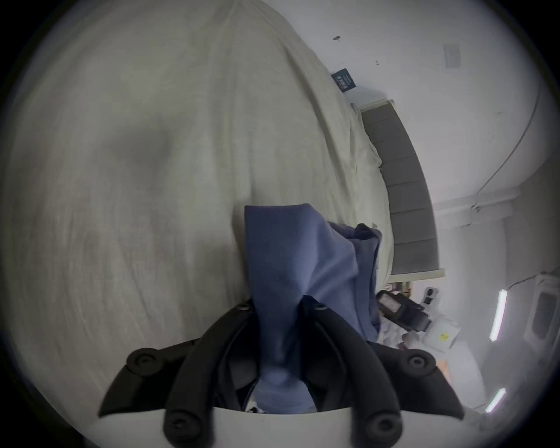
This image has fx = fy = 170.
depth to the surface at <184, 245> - 73 mm
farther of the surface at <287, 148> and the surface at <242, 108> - the surface at <287, 148>
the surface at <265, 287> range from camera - 91 mm
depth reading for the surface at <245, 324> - 72 mm
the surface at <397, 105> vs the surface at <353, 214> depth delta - 563 mm
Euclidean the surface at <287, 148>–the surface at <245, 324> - 155 mm
